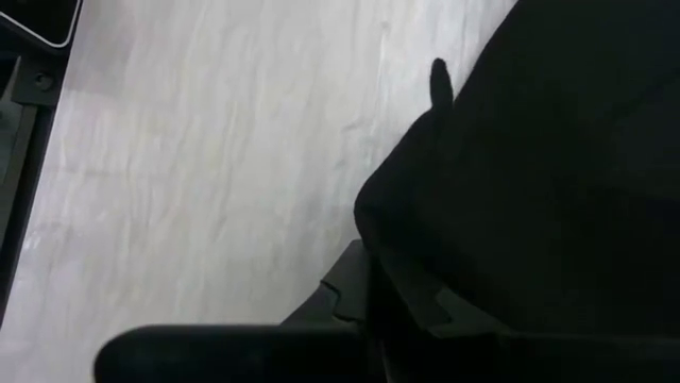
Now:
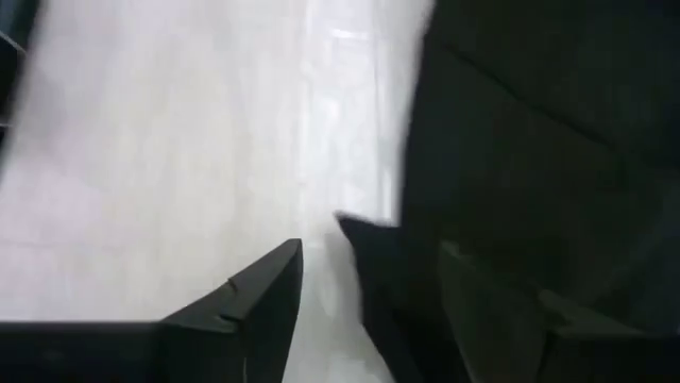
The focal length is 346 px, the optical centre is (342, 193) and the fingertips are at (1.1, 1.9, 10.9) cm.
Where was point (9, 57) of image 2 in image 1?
out of view
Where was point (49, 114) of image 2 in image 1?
[110, 39]
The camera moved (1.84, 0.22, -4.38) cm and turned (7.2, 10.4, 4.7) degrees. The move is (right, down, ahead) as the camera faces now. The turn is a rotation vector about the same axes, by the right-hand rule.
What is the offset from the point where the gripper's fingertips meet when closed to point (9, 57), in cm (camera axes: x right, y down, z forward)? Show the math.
Match in image 1: out of view, so can't triangulate
Depth ≈ 17.2 cm
Right of the camera ≈ -16.8 cm
Down from the camera ≈ -6.8 cm
Offset = (right, down, depth) - fingertips = (-16.8, -6.8, 17.2) - (1.1, 1.9, 10.9) = (-17.9, -8.7, 6.3) cm
Is that point where the fingertips would close? no
